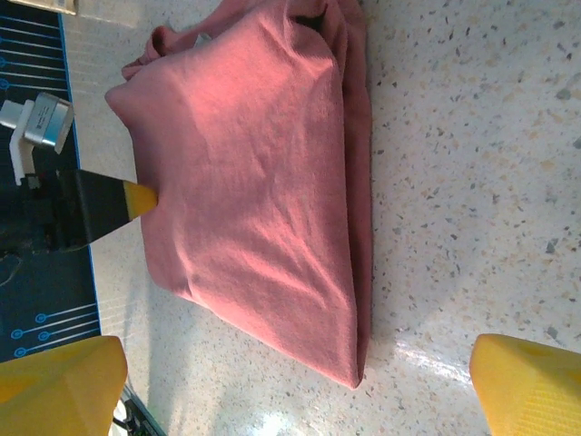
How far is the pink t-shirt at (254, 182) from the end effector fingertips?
Something like 126 mm.

